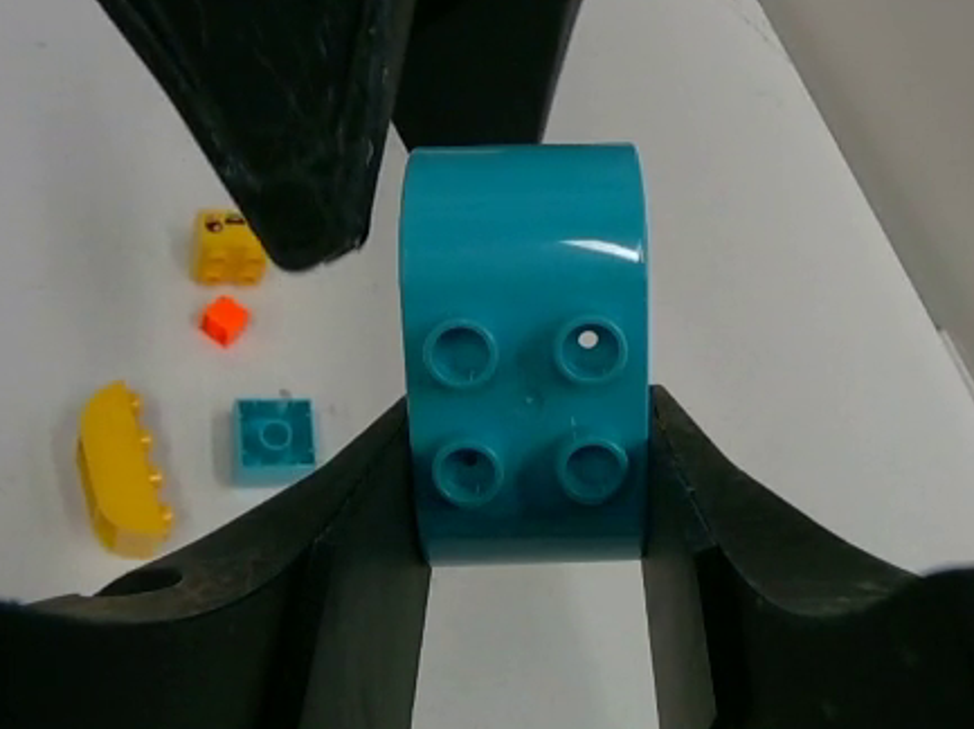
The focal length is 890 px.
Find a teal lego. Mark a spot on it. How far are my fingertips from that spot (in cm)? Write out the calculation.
Where the fingertips would meet: pixel (540, 412), depth ≈ 14.9 cm
Teal lego: pixel (525, 239), depth ≈ 11.5 cm
Forward = object depth - fingertip depth = 11.5 - 14.9 = -3.4 cm
Right of the fingertips ≈ -0.1 cm
Down from the fingertips ≈ -2.7 cm
Straight-line distance = √(forward² + right² + down²) = √((-3.4)² + (-0.1)² + (-2.7)²) = 4.3 cm
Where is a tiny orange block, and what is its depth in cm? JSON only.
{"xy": [223, 318], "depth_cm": 39.4}
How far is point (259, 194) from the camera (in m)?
0.119
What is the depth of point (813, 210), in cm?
68.2
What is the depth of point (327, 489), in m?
0.101
